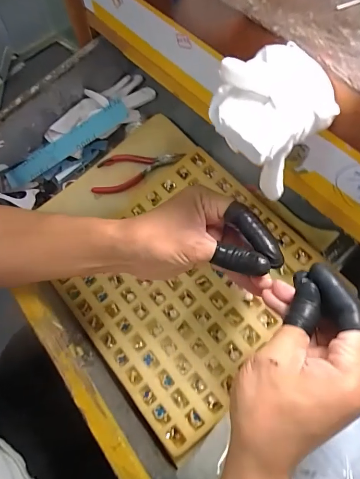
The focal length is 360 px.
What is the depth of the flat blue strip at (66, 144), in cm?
51.5
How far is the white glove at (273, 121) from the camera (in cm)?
26.0
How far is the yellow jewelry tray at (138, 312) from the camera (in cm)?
44.0
